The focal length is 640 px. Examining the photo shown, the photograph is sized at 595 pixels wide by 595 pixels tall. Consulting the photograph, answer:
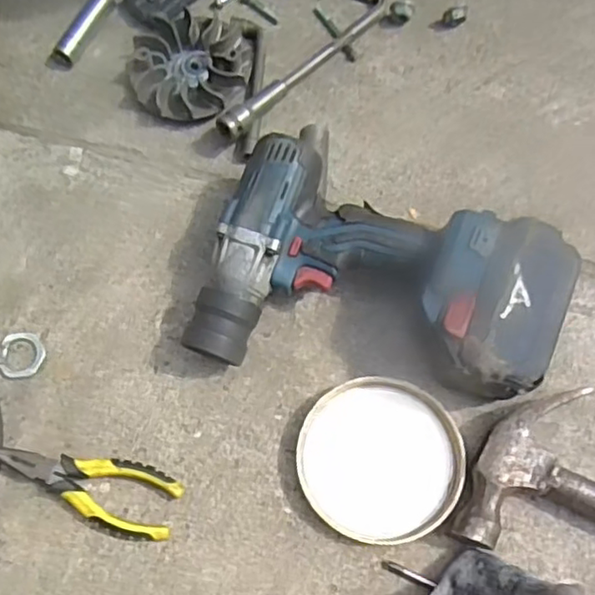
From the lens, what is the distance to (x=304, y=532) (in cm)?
46.5

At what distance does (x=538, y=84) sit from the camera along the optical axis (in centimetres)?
60.4

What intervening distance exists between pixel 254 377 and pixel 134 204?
0.188 metres

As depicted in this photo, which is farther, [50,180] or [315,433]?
[50,180]

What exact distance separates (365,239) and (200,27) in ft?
0.869

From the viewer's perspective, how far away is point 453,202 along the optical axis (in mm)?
563

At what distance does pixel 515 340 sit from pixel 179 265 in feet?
0.896

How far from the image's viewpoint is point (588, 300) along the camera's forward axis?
0.532 meters

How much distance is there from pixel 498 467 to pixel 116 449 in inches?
11.37

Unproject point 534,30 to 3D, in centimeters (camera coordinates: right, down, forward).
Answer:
(21.6, -24.2, 62.6)

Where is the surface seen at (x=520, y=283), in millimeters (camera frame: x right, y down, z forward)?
(153, -8, 451)

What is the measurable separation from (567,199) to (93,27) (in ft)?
1.478

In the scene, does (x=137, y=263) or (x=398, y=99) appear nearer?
(x=137, y=263)

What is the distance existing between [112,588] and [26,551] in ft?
0.236

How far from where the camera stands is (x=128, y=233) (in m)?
0.549

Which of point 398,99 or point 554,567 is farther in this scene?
point 398,99

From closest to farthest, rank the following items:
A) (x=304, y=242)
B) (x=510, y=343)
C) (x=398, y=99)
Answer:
(x=510, y=343)
(x=304, y=242)
(x=398, y=99)

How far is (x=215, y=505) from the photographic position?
1.544ft

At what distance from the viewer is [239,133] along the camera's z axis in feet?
1.818

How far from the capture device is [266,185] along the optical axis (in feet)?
1.603

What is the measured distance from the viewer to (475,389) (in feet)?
1.537

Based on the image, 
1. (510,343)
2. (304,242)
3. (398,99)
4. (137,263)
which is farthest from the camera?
(398,99)

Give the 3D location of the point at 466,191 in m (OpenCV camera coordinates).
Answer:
(0.144, -0.089, 0.566)
